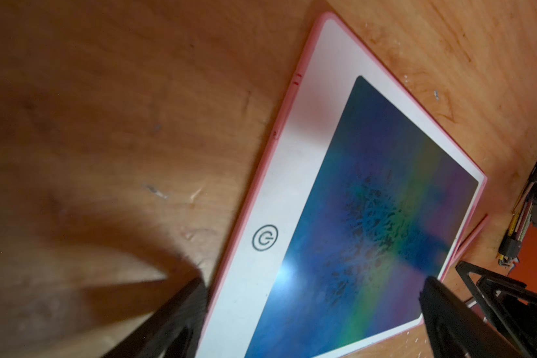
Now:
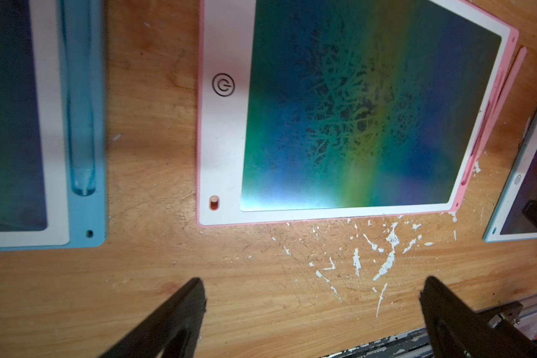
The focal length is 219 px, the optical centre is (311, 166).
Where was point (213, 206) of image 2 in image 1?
out of view
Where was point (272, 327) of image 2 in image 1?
out of view
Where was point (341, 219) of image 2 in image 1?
out of view
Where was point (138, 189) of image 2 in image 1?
out of view
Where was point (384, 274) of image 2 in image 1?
out of view
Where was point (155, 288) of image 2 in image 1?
out of view
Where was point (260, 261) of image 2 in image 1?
out of view
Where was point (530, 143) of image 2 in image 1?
hidden
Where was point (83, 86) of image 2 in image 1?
out of view
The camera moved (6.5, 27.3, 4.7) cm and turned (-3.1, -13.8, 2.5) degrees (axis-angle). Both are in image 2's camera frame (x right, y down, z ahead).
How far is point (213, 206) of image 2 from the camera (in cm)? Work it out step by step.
In image 1: out of view, so can't triangulate
Depth by eye ≈ 15.4 cm
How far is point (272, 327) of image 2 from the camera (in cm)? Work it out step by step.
In image 1: out of view, so can't triangulate
Depth by eye ≈ 21.5 cm
